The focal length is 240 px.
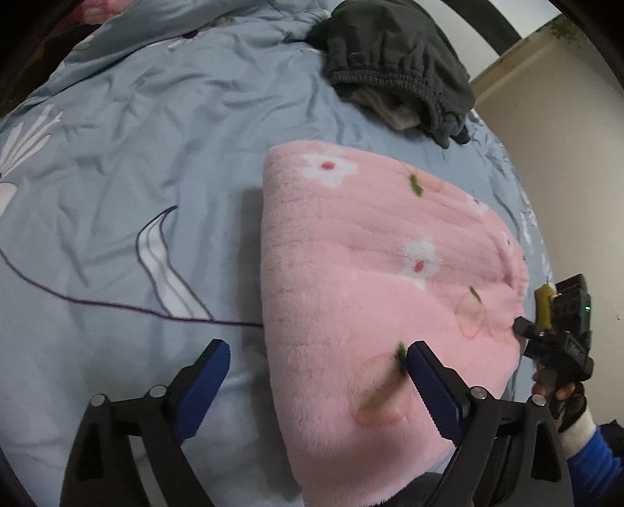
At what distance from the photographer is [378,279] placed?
0.14 metres

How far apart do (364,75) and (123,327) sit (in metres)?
0.39

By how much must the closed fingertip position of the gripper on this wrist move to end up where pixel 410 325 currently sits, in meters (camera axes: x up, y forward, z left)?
(0.004, 0.001, -0.056)

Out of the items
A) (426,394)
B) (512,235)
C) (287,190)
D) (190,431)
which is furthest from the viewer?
(512,235)

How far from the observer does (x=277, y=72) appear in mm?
225

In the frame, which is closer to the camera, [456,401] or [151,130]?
[456,401]

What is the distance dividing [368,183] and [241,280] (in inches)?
4.32

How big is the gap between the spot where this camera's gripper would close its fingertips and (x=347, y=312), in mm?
26

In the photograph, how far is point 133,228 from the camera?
131 millimetres

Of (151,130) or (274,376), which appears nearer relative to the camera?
(274,376)

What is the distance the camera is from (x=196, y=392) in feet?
0.25

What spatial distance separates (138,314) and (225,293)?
0.06 meters

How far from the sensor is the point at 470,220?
17.6 cm

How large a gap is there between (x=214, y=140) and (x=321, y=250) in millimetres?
149

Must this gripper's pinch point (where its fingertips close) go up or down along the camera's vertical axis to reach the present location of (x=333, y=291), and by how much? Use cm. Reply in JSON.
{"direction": "up", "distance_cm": 2.6}

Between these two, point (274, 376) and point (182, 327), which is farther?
point (182, 327)

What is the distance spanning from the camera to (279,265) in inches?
4.87

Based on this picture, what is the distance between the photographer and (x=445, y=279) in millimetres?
161

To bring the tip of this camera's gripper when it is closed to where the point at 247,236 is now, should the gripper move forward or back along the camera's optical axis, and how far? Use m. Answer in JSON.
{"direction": "forward", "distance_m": 0.045}

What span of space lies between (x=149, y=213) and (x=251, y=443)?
17.5 centimetres

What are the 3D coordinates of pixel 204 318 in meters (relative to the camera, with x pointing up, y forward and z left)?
(-0.030, 0.146, 0.074)

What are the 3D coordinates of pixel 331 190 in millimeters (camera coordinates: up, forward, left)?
(49, 137, -10)

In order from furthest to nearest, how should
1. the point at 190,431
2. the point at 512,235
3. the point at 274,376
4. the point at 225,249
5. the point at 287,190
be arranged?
the point at 512,235
the point at 225,249
the point at 287,190
the point at 274,376
the point at 190,431

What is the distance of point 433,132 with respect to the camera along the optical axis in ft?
1.19

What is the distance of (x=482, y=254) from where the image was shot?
0.17 m

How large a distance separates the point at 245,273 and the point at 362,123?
0.25 meters

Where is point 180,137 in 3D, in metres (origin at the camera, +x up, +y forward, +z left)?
(0.116, 0.157, 0.115)
